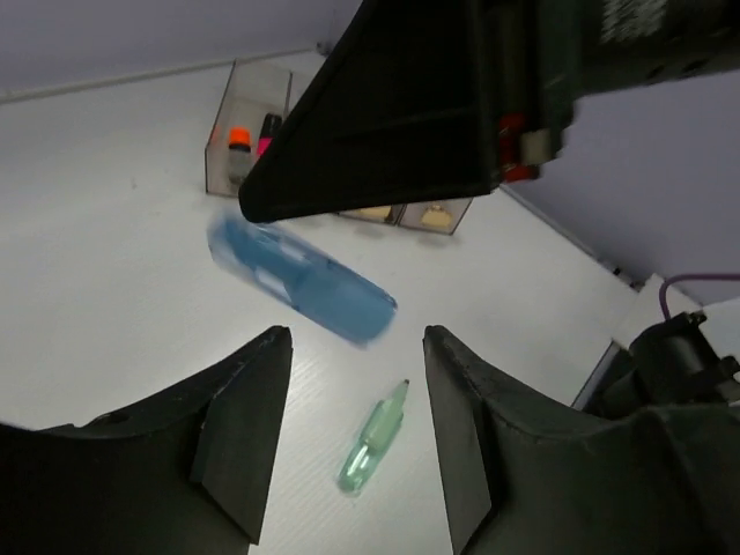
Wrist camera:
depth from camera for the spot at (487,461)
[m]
0.064 m
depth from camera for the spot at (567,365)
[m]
0.518 m
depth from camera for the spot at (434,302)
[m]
0.524 m
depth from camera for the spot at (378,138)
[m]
0.134 m
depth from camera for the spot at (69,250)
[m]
0.432 m
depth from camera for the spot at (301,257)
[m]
0.144 m
